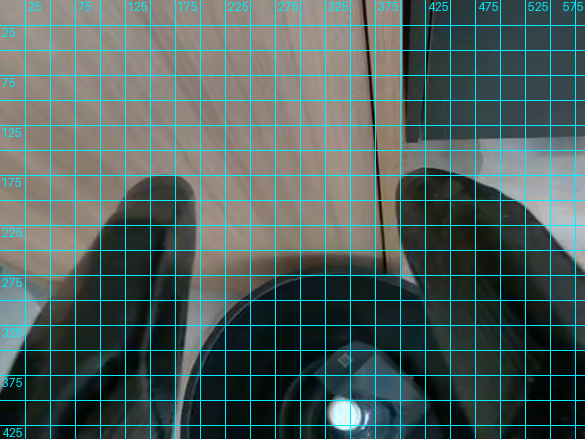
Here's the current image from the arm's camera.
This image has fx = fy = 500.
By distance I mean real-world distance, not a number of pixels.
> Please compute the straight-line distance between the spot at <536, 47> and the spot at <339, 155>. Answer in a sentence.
Going straight from the spot at <536, 47> to the spot at <339, 155> covers 24.5 cm.
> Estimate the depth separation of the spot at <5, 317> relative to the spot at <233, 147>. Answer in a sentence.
Relative to the camera, the spot at <5, 317> is deeper than the spot at <233, 147> by 59.0 cm.
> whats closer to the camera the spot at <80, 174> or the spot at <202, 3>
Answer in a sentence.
Looking at the spot at <80, 174> and the spot at <202, 3>, the camera sits closer to the spot at <202, 3>.
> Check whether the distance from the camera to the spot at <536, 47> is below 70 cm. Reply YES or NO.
YES
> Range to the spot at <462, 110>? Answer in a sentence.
Along the camera's viewing axis, the spot at <462, 110> is 53.8 cm out.
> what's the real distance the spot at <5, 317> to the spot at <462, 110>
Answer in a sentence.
distance from the spot at <5, 317> to the spot at <462, 110> is roughly 86.4 cm
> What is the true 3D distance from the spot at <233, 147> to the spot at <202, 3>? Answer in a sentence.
The straight-line distance between the spot at <233, 147> and the spot at <202, 3> is 12.1 cm.
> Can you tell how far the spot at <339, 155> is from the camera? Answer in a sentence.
In this image, the depth of the spot at <339, 155> is roughly 31.6 cm.
